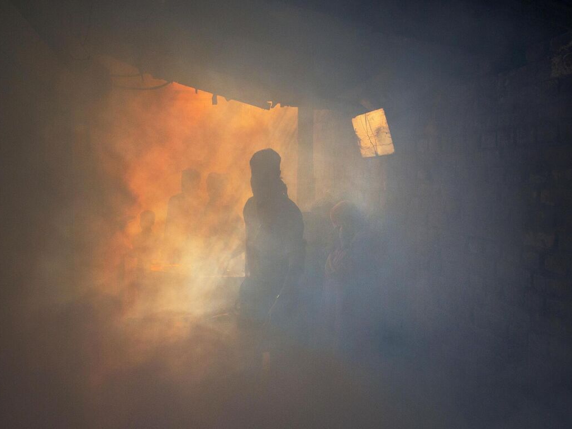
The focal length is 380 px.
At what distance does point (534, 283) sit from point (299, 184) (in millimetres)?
6304

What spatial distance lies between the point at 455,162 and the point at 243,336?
3.46 meters

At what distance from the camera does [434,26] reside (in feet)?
9.16

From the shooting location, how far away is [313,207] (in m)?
7.98

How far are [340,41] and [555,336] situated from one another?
119 inches

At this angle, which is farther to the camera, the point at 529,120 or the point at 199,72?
the point at 199,72

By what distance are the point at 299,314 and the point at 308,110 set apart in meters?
4.87

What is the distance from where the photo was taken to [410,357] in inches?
177

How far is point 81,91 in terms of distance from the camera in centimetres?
528

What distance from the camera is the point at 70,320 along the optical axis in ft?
14.4

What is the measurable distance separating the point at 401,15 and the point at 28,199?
143 inches

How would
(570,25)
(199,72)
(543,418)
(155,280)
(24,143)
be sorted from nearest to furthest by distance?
1. (570,25)
2. (543,418)
3. (24,143)
4. (199,72)
5. (155,280)

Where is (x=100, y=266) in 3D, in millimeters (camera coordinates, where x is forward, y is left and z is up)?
(5588, 2648, -740)

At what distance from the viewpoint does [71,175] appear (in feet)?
16.3

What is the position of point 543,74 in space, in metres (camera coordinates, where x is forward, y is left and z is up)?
(2.95, -2.02, 1.10)

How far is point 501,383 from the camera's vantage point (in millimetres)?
3386

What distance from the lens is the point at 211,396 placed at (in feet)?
12.0

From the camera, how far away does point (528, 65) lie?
307cm

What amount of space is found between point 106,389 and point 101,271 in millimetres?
2330

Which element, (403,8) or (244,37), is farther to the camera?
(244,37)

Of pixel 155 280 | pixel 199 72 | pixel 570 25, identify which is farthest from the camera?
pixel 155 280

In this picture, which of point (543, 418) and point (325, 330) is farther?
point (325, 330)

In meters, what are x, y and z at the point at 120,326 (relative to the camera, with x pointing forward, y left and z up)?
(5.29, 2.24, -1.52)
